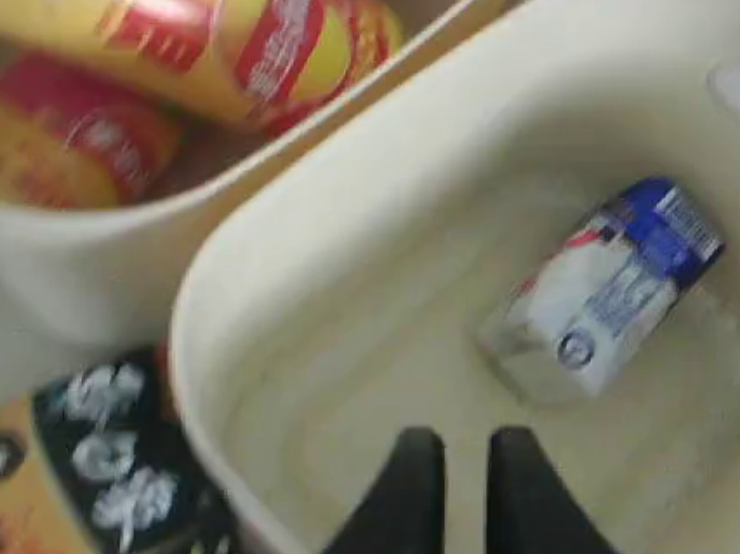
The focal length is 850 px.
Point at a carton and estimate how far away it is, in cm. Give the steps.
Position in the image: (610, 287)
Opposite edges: (515, 387), (693, 202)
Size in pixels = √((693 - 515)² + (387 - 202)²) = 257 px
Real size ≈ 10.8 cm
Depth = focal length · real size / size in pixels = 850 · 10.8 / 257 = 35.7 cm
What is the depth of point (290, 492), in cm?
31.0
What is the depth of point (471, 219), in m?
0.380
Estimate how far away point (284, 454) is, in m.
0.316
